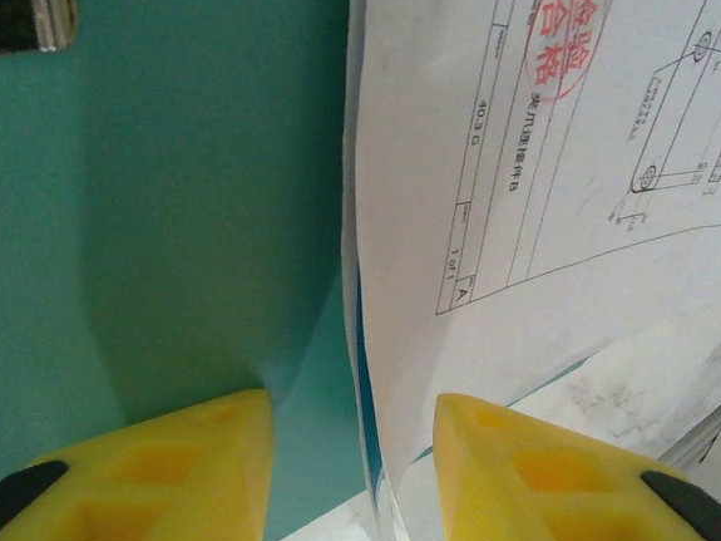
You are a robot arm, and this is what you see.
From the viewpoint of this photo, the spot at (415,487) is 0.152 m away.
Checking the spot at (532,87) against the spot at (176,220), the farther from the camera turns out to be the spot at (532,87).
Along the camera's viewing axis, the spot at (102,345) is 0.070 m out.
The camera sees the spot at (606,84) at a depth of 0.113 m.
Going straight from the spot at (606,84) to the spot at (176,220) covers 0.101 m.
In camera coordinates, the spot at (42,424) has a depth of 0.070 m.
In camera coordinates, the spot at (217,239) has a depth of 0.073 m.
